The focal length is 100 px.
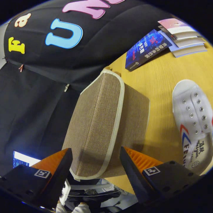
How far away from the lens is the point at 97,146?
0.546ft

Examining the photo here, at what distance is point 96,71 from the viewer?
936mm

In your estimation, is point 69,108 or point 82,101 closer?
point 82,101

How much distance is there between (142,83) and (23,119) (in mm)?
1124

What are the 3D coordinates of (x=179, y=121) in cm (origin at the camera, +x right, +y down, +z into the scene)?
(17.8, 3.9, 18.3)

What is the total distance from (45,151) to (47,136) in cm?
20.7

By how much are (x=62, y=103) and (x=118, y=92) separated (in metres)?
0.949

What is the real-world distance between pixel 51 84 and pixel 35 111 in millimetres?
416

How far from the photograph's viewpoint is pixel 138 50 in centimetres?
36.5

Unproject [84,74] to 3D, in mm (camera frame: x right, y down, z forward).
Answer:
(-233, -406, 991)

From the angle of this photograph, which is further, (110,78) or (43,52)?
(43,52)

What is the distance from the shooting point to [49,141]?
0.844m

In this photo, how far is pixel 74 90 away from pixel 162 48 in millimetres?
1048

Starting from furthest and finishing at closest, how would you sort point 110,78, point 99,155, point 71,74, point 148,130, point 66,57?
point 71,74
point 66,57
point 148,130
point 110,78
point 99,155

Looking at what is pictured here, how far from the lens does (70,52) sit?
2.273ft

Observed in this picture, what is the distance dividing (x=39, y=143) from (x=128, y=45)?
1318 millimetres

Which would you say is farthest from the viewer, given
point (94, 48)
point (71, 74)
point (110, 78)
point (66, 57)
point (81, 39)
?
point (71, 74)

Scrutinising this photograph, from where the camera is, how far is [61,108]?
0.996 metres

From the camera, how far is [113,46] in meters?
0.602

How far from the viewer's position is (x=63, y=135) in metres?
0.930

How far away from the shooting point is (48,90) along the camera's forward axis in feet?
3.148

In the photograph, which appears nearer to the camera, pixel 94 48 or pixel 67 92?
pixel 94 48

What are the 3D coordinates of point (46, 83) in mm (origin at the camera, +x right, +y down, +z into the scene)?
(-702, -323, 962)
